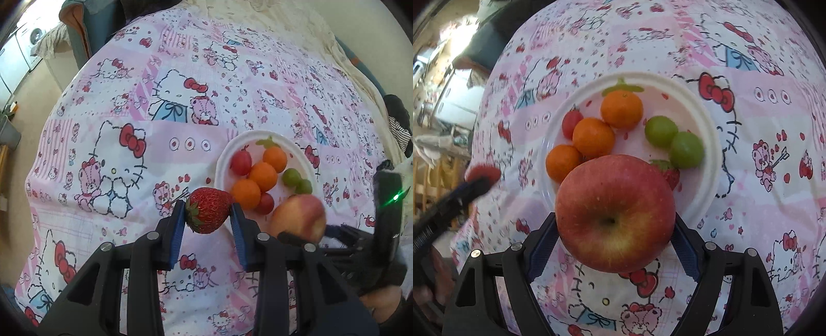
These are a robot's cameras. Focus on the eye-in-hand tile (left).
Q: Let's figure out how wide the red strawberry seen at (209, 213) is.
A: about 0.034m
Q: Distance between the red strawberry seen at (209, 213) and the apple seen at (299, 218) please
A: about 0.118m
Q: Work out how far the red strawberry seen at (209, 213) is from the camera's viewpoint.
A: about 0.111m
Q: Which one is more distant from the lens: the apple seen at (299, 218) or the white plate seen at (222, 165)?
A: the white plate
